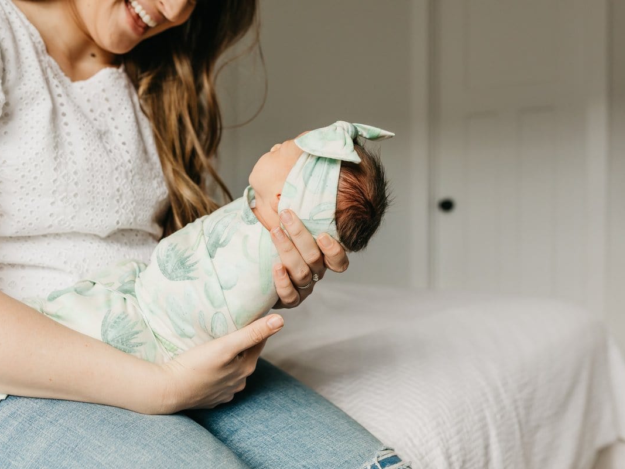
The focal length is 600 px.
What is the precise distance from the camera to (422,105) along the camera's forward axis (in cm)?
333

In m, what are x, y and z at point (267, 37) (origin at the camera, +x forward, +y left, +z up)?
(3.67, 0.28, 1.20)

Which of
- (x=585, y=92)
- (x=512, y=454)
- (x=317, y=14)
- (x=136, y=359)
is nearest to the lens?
(x=136, y=359)

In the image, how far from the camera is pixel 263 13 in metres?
3.63

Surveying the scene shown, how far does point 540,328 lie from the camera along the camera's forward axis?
4.53 ft

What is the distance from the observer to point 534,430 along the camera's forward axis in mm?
1161

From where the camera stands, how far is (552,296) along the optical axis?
3021 mm

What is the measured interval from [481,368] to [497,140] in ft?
7.47

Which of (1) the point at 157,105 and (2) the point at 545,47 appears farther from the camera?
(2) the point at 545,47

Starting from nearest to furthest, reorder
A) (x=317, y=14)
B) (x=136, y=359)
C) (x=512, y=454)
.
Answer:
(x=136, y=359)
(x=512, y=454)
(x=317, y=14)

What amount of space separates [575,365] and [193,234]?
955mm

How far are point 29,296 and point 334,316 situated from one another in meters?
0.82

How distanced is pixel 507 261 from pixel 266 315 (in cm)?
266

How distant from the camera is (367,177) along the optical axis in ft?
2.49

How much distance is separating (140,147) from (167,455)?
2.01 feet

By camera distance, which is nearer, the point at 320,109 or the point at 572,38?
the point at 572,38

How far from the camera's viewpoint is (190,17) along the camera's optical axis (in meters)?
1.23

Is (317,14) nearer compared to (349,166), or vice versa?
(349,166)

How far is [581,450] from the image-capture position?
132 centimetres

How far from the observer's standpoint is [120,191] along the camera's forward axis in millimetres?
994

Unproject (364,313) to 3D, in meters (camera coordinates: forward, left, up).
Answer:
(1.54, -0.13, -0.20)

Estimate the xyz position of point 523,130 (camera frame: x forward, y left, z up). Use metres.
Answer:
(3.12, -1.09, 0.54)

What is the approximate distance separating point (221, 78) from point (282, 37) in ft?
1.48
